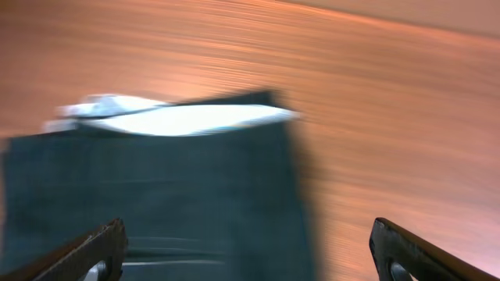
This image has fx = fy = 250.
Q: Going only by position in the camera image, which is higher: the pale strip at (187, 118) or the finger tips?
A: the pale strip at (187, 118)
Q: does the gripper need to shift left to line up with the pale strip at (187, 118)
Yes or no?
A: yes
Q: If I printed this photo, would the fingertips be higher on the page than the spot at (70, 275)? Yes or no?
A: yes
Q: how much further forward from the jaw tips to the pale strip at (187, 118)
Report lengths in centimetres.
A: 23 cm
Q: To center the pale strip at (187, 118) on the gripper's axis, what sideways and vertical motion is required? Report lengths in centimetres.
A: 8 cm left, 4 cm down
